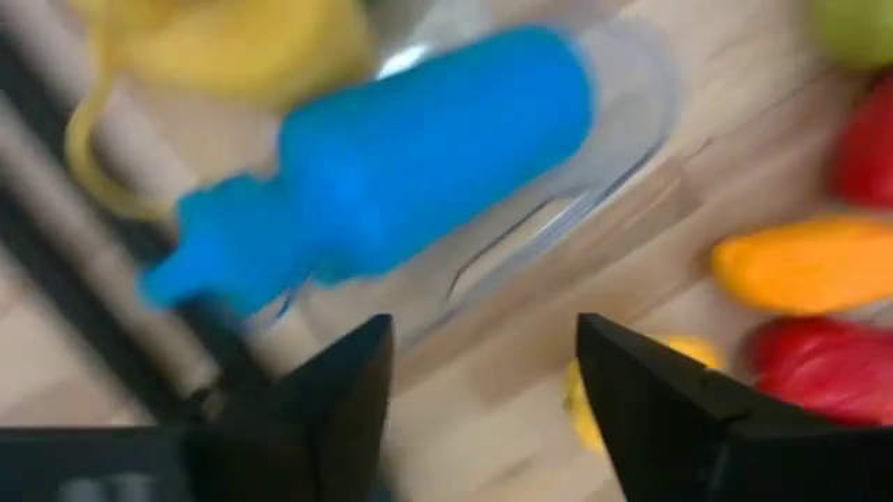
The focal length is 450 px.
Using pixel coordinates with the origin at the top-left corner, does the yellow bottle located at <229, 28> have a smaller x value than the blue bottle located at <384, 166>? Answer: yes
From the camera's view, which of the two is not the leftmost: the blue bottle located at <384, 166> or the yellow bottle located at <229, 28>? Answer: the blue bottle
A caption banner slides in from one edge of the photo. From which edge, top or bottom, must it come to cover the blue bottle located at <384, 166> before the yellow bottle located at <229, 28>? Answer: bottom
